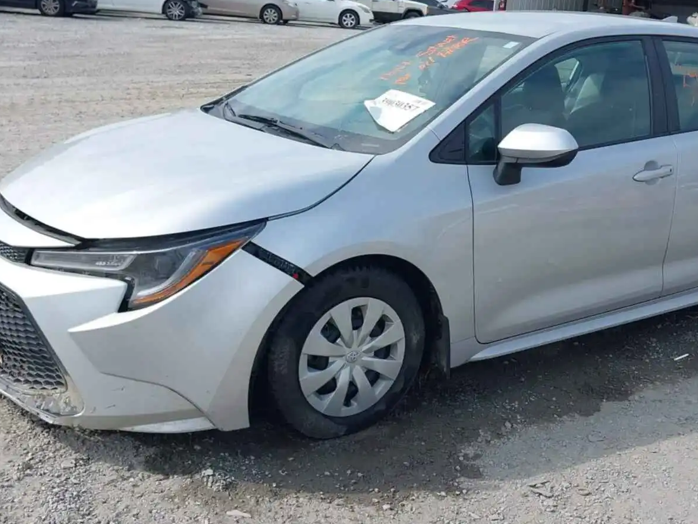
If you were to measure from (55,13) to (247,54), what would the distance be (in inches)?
286

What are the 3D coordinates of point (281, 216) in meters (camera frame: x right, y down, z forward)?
(-0.24, -0.16, 3.31)

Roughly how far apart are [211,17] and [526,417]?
86.5ft

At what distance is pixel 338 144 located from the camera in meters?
3.75

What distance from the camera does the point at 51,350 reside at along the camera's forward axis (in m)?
3.26

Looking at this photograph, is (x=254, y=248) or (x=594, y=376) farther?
(x=594, y=376)

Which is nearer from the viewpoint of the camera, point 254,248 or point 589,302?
point 254,248

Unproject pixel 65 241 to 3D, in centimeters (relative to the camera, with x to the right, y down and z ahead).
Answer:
(-100, -7, 331)

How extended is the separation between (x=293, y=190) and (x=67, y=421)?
1.15 metres

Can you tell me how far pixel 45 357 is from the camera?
3340 millimetres

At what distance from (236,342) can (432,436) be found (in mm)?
982

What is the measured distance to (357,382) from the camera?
356 cm

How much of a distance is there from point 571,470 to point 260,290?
1.39 meters

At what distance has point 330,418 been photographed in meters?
3.54

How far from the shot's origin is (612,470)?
3.51 meters

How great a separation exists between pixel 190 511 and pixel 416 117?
1788 millimetres

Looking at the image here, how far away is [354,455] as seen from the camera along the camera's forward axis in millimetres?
3540

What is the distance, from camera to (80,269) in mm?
3259

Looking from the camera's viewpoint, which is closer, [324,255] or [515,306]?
[324,255]

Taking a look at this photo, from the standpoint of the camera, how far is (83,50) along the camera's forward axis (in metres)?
16.0

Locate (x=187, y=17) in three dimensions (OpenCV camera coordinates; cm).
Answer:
(-453, -687, 2619)
